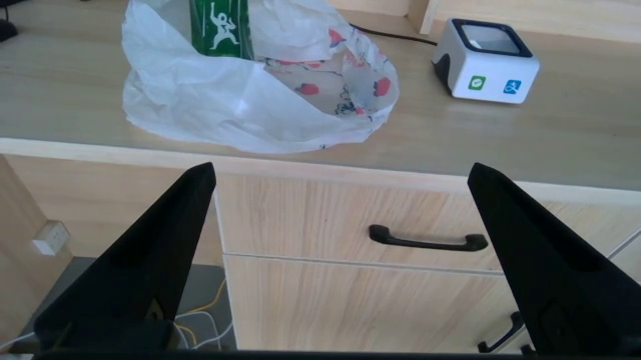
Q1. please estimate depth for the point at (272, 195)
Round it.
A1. 0.32 meters

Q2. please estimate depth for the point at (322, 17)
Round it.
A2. 0.43 meters

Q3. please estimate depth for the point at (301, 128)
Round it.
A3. 0.24 meters

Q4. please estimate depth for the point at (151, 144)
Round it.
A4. 0.28 meters

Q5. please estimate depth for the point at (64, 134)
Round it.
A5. 0.28 meters

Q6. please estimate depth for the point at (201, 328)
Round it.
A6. 1.03 meters

